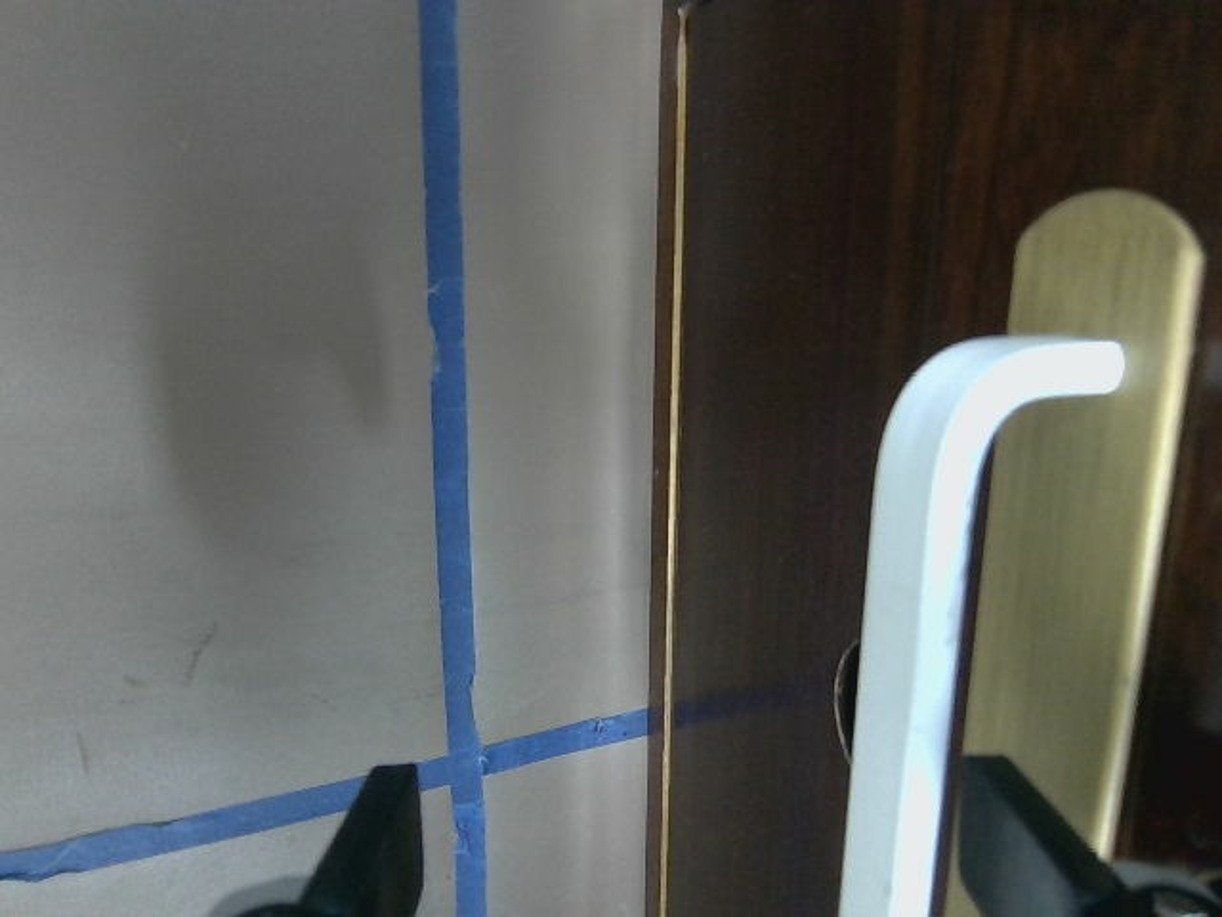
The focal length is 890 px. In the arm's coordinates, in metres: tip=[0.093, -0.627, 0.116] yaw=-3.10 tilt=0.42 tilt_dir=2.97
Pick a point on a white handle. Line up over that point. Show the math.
White handle: pixel (957, 402)
Going straight down, the gripper lands at: (499, 582)
Error right in the image ≈ 0.021 m
Error up in the image ≈ 0.072 m
Image right, in the arm's axes = (cos(yaw), sin(yaw)) = (cos(-3.10), sin(-3.10)) = (-0.999, -0.042)
Image up, in the arm's axes = (-sin(yaw), cos(yaw)) = (0.042, -0.999)
Move = error right × image right + error up × image up = 0.021 × (-0.999, -0.042) + 0.072 × (0.042, -0.999) = (-0.018, -0.073) m
New position = tip + move = (0.093, -0.627) + (-0.018, -0.073) = (0.075, -0.700) m
Distance to move = √((-0.018)² + (-0.073)²) = 0.075 m
Lined up before moving (within 0.02 m)? 0.075 ≥ 0.02, so no
